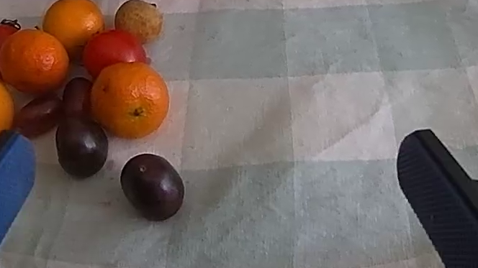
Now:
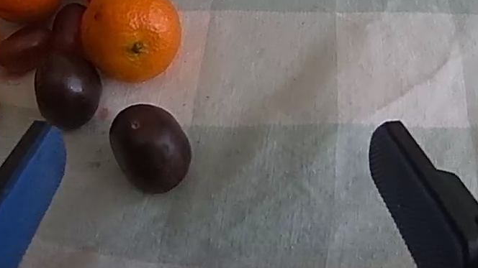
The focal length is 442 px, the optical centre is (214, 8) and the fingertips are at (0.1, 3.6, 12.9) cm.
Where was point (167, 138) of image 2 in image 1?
[166, 178]
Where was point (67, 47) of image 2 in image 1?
[78, 113]
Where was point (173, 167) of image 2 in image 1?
[172, 199]
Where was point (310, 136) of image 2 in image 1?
[273, 171]
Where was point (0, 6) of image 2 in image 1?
[18, 80]
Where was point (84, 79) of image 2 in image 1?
[96, 137]
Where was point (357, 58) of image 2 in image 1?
[306, 111]
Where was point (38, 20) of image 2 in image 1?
[49, 91]
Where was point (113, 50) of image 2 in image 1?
[119, 115]
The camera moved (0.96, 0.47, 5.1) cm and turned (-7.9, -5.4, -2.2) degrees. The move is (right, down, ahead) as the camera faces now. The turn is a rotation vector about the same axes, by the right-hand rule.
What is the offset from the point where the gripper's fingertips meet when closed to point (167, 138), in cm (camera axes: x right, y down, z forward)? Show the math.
Same point in image 1: (166, 178)
Lens distortion: large, but it mostly cancels out here
Without the rotation = (166, 178) rotated by (7.9, 5.4, 2.2) degrees = (204, 109)
Disparity in x = 204 - 167 = 37 px
Pixels from centre = 204 - 214 = -10 px
Depth = (focal length * move right - pixels from centre * move ahead) / disparity = (442 * 0.96 - (-10) * 5.1) / 37 = (424.32 - (-51)) / 37 = 475.32 / 37 = 12.8 cm
Right of the camera = (x - centre x) * depth / focal length = (167 - 214) * 12.8 / 442 = -1.4 cm
Down from the camera = (y - centre y) * depth / focal length = (138 - 8) * 12.8 / 442 = 3.8 cm
From the fingertips = (right, down, depth) - fingertips = (-1.4, 3.8, 12.8) - (0.1, 3.6, 12.9) = (-1.5, 0.2, -0.1) cm
Between the fingers? yes
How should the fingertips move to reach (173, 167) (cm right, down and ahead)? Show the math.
Same point in image 1: (172, 199)
Lens distortion: too large to triangulate
Depth ≈ 13.4 cm
Right of the camera ≈ -1.3 cm
Down from the camera ≈ 5.1 cm
From the fingertips = (right, down, depth) - fingertips = (-1.3, 5.1, 13.4) - (0.1, 3.6, 12.9) = (-1.4, 1.5, 0.5) cm
Between the fingers? maybe
